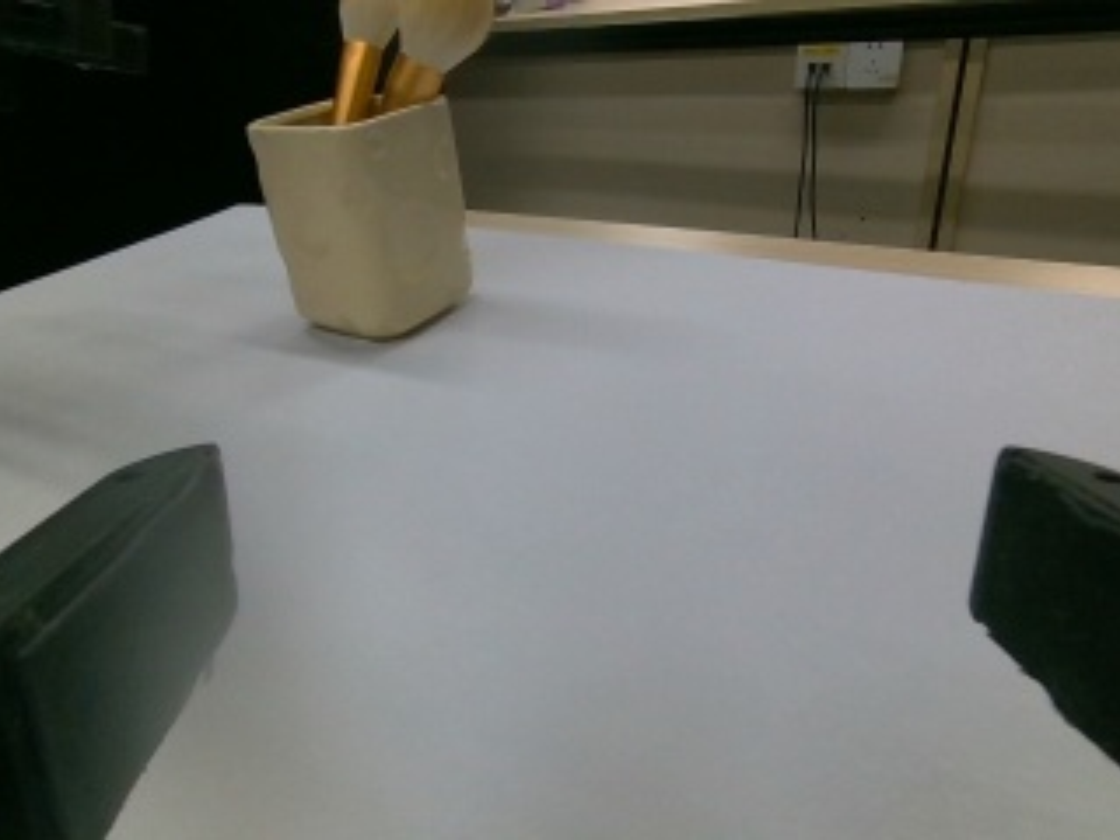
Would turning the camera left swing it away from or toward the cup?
toward
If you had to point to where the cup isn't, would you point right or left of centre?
right
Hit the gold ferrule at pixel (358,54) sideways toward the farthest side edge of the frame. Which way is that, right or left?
right
